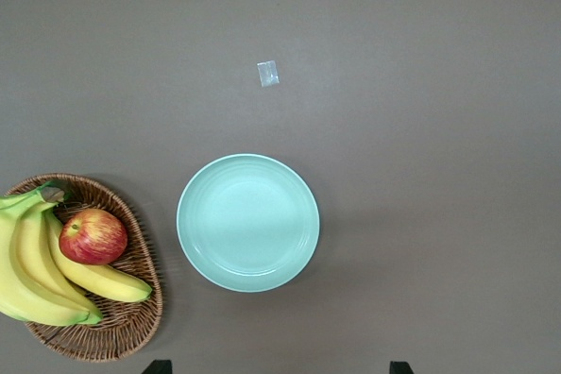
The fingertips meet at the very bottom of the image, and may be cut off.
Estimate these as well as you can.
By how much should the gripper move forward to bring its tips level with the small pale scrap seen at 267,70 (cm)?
35
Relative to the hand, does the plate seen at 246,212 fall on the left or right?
left
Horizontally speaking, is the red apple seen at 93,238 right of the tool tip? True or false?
false
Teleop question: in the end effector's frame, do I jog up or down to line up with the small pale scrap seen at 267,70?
up
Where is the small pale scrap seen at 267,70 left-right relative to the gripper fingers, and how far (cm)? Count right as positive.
-4
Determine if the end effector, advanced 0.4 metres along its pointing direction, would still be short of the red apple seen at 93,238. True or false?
false
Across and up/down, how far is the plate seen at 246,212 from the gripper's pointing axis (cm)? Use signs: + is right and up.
-7, 6
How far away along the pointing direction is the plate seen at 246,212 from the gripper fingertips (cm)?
37
